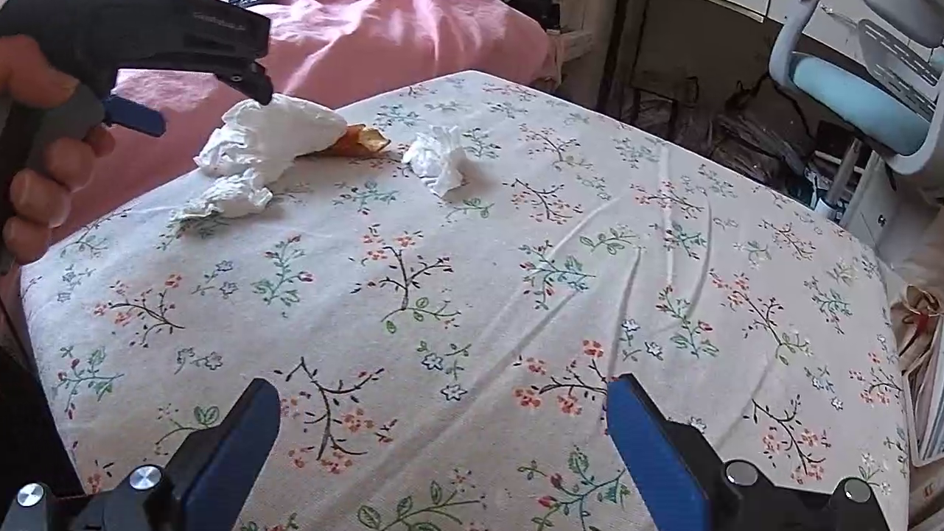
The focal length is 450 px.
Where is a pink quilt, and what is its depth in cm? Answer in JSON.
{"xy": [358, 36], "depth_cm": 43.1}
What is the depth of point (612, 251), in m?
0.25
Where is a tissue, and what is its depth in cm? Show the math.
Location: (435, 155)
Endpoints: (418, 133), (463, 177)
Apparent size = √((463 − 418)² + (177 − 133)²) = 63 px
True size ≈ 4.3 cm
Depth = focal length × true size ÷ apparent size = 450 × 4.3 ÷ 63 = 30.7 cm
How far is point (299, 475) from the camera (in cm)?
13.9
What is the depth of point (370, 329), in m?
0.20
